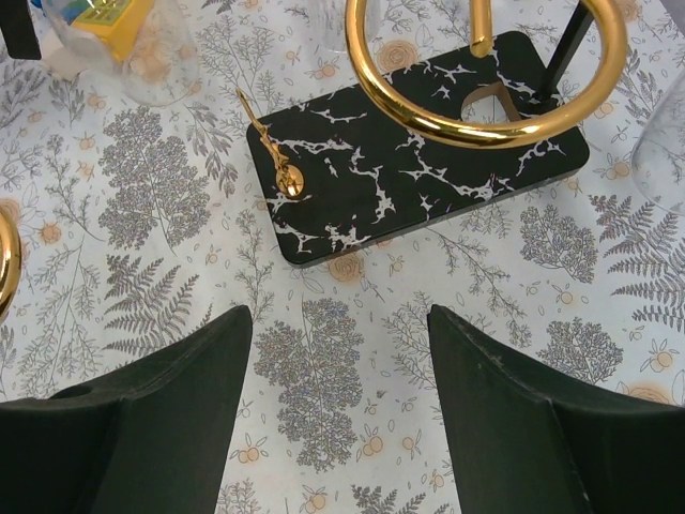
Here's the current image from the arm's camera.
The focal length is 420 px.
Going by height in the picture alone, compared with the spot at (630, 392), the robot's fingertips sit higher.
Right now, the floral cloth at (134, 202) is 12.3 inches from the gripper tips.
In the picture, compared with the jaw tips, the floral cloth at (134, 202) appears higher.
